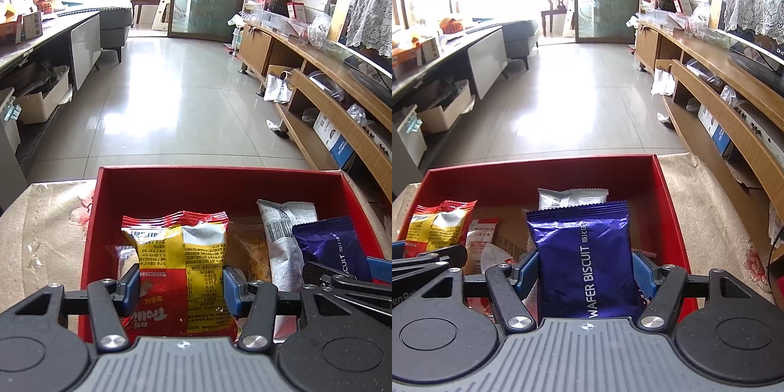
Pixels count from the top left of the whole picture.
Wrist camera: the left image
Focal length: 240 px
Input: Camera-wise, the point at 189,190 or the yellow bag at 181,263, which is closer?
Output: the yellow bag at 181,263
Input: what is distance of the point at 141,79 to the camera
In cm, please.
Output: 118.9 cm
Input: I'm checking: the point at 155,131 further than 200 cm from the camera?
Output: nope
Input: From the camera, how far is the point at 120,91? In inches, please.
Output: 41.6 in
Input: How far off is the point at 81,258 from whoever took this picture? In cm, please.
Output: 22.1 cm
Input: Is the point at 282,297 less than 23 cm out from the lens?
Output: yep
